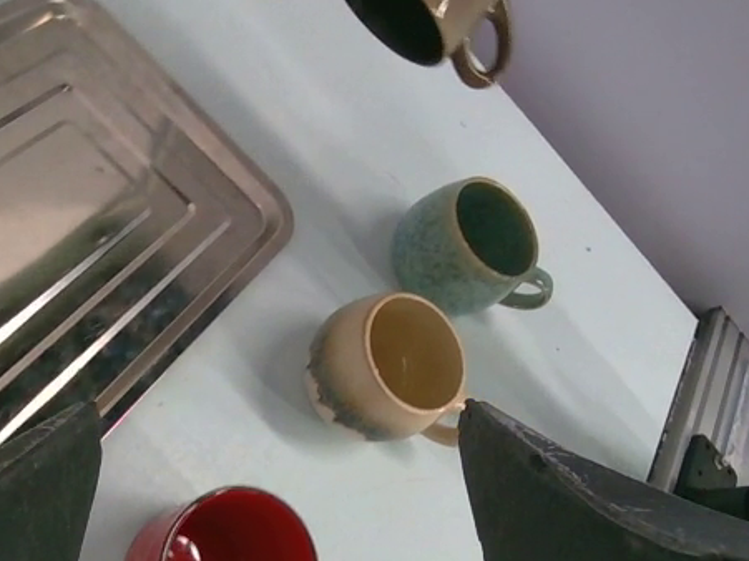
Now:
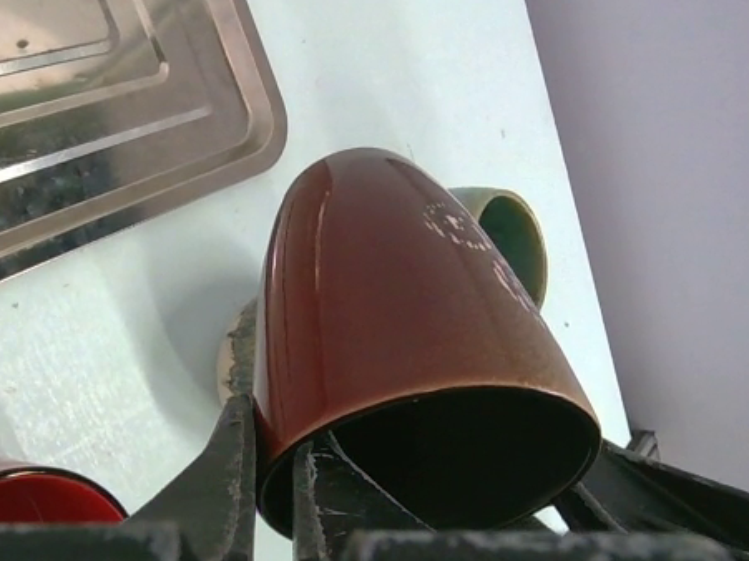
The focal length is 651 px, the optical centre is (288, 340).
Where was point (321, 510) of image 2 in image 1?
on the gripper
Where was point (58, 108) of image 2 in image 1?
[137, 265]
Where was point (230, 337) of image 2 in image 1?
[308, 369]
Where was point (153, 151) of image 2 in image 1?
[206, 265]
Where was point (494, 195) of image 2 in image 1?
[463, 185]
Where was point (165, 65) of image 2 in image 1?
[191, 205]
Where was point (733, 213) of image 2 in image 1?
[690, 98]
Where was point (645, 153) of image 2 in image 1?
[593, 82]
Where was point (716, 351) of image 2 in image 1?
[737, 215]
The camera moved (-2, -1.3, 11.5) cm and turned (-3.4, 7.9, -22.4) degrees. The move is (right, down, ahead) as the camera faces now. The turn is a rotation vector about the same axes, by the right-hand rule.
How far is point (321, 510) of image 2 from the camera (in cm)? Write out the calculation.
Same point in image 1: it moves with the camera, so can't triangulate
Depth ≈ 8.5 cm
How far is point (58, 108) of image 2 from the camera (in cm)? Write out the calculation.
Same point in image 1: (137, 265)
Lens distortion: small
Corrected for the turn = (137, 265) rotated by (3.4, -7.9, 22.4) degrees = (89, 150)
Shift in y = 150 − 108 = 42 px
Pixels from centre = 150 − 340 = -190 px
Depth = (focal length × move down − pixels from centre × move ahead) / shift = (651 × (-1.3) − (-190) × 11.5) / 42 = (-846.3 − (-2185)) / 42 = 1338.7 / 42 = 31.9 cm
